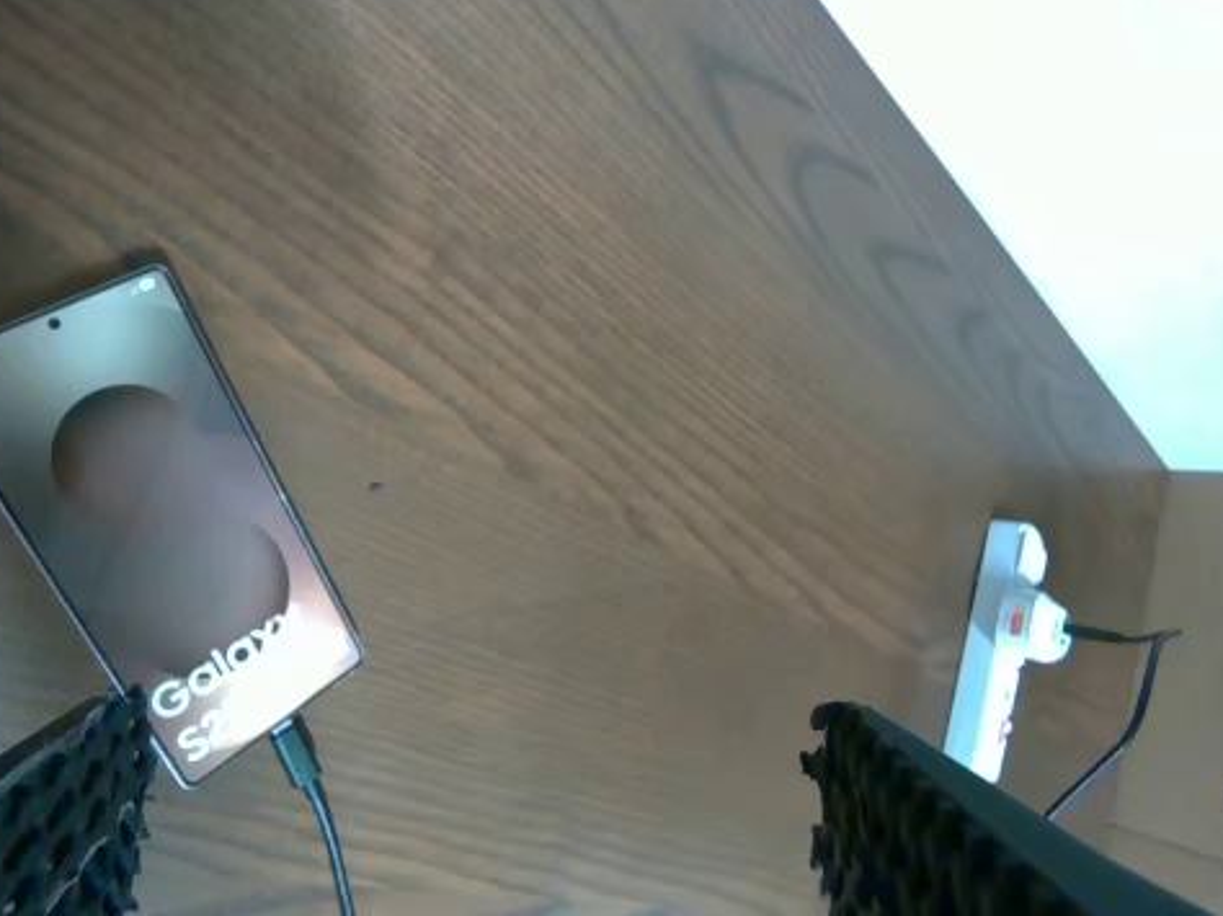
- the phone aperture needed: 78 millimetres
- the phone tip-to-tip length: 159 millimetres
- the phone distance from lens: 259 millimetres
